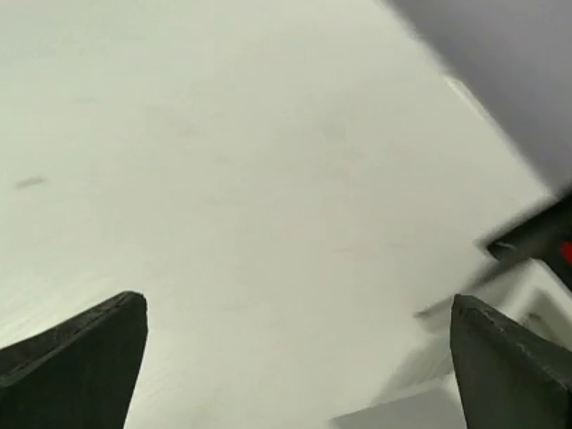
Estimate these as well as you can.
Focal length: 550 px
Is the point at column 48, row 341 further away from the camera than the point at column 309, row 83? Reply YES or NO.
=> NO
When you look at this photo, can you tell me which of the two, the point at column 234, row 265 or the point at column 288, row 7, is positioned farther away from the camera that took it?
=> The point at column 288, row 7
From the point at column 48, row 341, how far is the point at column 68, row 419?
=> Around 1.6 cm
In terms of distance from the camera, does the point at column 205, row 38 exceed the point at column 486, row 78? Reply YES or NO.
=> NO
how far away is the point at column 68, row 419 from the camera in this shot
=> Around 10.5 cm
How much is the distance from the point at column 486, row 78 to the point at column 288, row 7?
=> Around 23.7 cm
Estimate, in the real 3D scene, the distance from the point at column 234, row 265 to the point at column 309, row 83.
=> Around 18.6 cm
